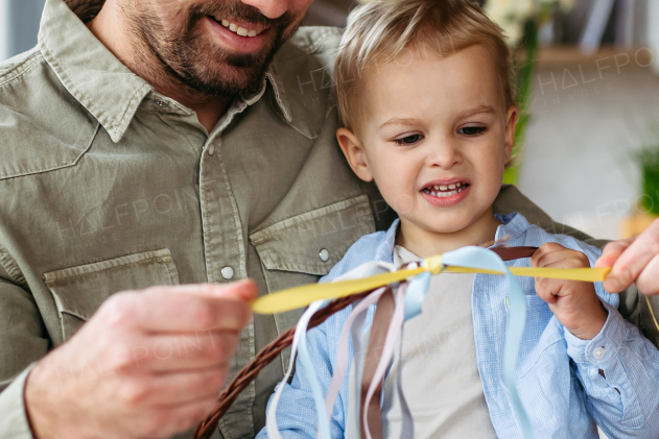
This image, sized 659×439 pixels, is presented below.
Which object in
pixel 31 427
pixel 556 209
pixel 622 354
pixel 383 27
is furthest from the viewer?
pixel 556 209

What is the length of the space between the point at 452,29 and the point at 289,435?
20.9 inches

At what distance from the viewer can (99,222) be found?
52.5 inches

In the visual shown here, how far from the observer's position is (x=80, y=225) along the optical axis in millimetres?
1324

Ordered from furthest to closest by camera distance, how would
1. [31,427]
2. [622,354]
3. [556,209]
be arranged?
1. [556,209]
2. [622,354]
3. [31,427]

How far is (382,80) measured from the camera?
4.60ft

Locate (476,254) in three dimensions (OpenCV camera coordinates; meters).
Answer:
(0.14, 0.03, 1.07)

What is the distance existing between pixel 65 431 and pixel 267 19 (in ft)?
2.09

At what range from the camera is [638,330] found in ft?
4.25

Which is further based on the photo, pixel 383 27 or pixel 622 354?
pixel 383 27

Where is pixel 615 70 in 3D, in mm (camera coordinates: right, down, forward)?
(1245, -652, 4960)

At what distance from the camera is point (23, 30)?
224 centimetres

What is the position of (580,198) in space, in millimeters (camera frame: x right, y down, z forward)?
(1119, -95, 5114)

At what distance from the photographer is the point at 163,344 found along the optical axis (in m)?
0.90

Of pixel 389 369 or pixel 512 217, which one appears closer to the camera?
pixel 389 369

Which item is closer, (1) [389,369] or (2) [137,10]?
(1) [389,369]

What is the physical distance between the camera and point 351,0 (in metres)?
3.21

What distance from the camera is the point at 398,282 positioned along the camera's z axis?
3.56ft

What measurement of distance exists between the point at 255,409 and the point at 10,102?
1.59ft

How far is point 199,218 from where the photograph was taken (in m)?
1.42

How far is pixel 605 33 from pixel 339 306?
3.93 metres

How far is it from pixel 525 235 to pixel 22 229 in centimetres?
61

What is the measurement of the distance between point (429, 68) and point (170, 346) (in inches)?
23.4
